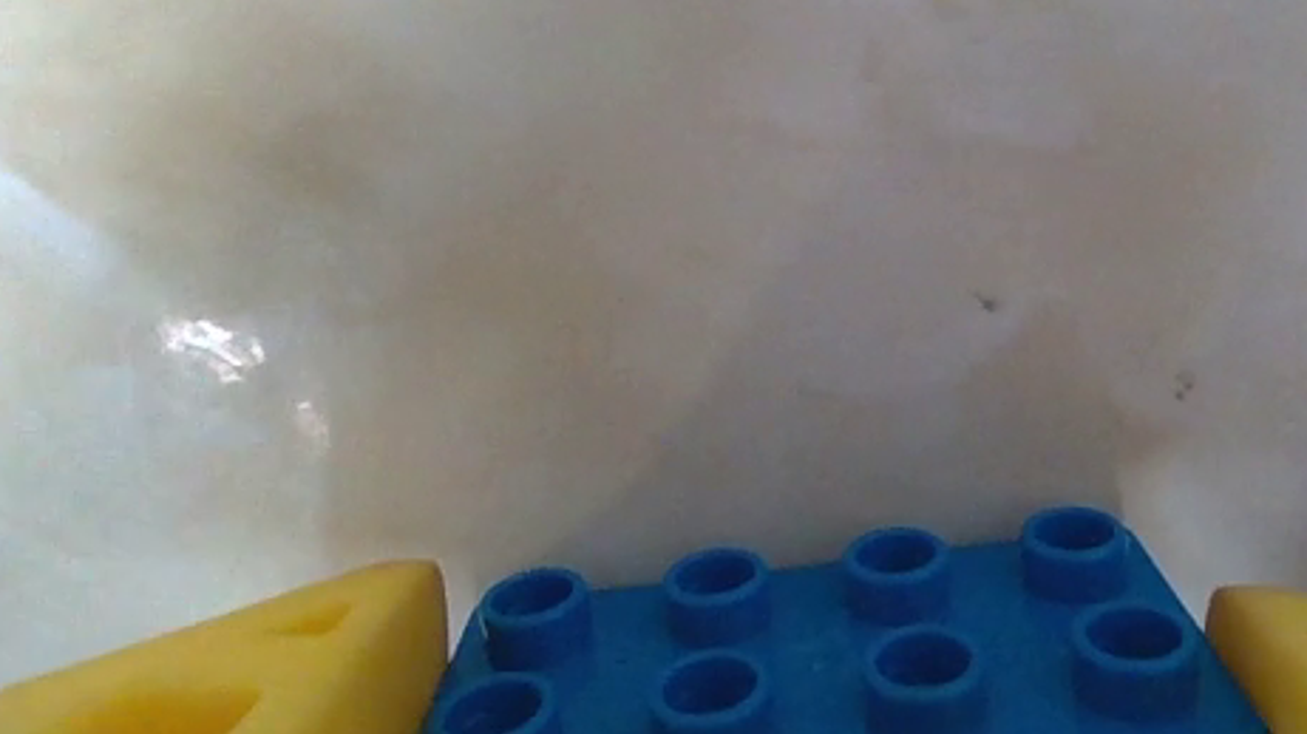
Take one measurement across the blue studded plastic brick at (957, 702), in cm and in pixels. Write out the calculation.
True size ≈ 6.1 cm
Opposite edges: (438, 702), (1246, 702)
Apparent size = 1246 - 438 = 808 px
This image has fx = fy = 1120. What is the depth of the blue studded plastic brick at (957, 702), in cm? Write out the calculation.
Distance = focal length * true size / apparent size = 1120 * 6.1 / 808 = 8.5 cm
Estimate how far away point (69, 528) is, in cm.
10.1
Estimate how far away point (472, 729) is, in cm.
8.5
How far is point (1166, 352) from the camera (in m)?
0.106
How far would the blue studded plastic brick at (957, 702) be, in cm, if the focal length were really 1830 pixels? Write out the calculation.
Distance = focal length * true size / apparent size = 1830 * 6.1 / 808 = 13.8 cm
